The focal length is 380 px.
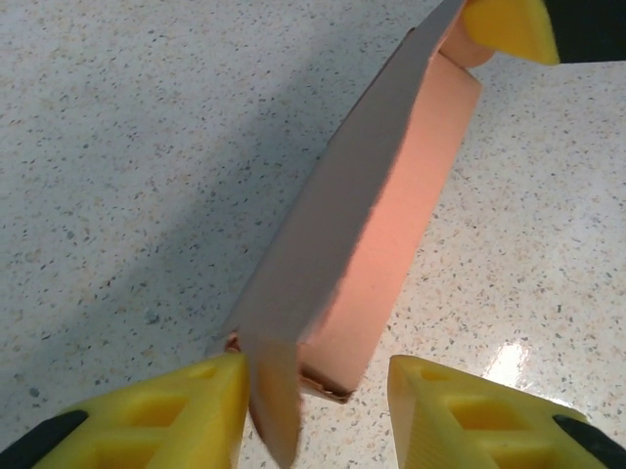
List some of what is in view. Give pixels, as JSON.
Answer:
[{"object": "paper box", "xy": [381, 244]}]

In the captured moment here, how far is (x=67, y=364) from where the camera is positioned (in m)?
0.195

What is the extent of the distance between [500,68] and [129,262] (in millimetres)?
323

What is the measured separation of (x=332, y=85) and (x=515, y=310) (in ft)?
0.668

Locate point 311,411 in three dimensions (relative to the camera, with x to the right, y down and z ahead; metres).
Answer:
(-0.001, 0.094, 0.200)

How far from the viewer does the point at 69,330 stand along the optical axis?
20.2cm

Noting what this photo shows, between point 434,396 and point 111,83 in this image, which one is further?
point 111,83

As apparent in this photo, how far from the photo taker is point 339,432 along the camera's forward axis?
0.198 metres

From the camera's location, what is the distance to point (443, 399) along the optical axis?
0.222 feet

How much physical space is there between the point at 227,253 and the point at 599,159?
28.9cm

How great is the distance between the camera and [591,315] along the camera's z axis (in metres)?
0.240

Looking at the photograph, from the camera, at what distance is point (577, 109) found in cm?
31.0

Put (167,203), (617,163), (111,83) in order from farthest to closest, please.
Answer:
(617,163), (111,83), (167,203)

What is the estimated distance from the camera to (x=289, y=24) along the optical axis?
311 mm

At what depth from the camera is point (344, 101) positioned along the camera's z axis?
0.286 meters

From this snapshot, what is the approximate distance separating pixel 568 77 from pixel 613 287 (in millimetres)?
188

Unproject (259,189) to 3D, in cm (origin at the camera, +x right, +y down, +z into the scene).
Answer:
(-3.5, -2.9, 24.8)

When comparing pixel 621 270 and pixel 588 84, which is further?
pixel 588 84
